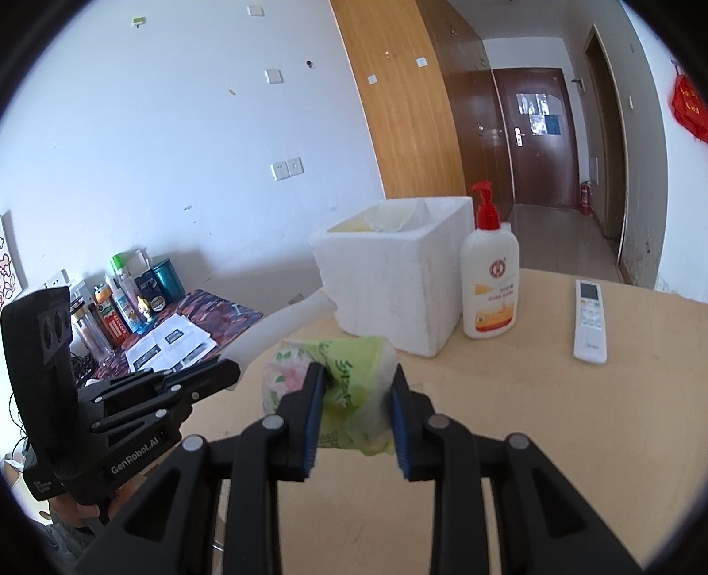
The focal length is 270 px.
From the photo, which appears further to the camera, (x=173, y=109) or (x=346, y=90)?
(x=346, y=90)

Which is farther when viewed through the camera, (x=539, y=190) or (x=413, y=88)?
(x=539, y=190)

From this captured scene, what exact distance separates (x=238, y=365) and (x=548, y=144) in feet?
13.51

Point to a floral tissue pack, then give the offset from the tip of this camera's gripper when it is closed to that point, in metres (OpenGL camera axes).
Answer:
[349, 376], offset (-0.003, 0.007, 0.025)

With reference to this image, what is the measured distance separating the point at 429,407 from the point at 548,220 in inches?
136.48

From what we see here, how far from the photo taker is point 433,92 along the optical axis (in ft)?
3.86

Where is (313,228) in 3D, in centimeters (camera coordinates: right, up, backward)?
(-21.5, 37.8, -137.0)

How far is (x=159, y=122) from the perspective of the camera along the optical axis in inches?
25.86

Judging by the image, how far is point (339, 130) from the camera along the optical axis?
4.483 ft

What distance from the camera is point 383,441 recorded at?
0.11 meters

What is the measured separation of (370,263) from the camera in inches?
12.02

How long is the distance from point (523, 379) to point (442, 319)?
125 millimetres

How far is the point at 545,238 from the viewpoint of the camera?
2146mm

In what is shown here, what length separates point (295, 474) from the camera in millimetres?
64

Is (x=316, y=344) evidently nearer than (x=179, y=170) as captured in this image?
Yes

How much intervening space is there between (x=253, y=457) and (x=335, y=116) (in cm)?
169.1

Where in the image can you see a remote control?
[591, 320]

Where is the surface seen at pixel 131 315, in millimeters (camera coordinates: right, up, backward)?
(-727, -46, -659)

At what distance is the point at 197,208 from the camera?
0.89 metres
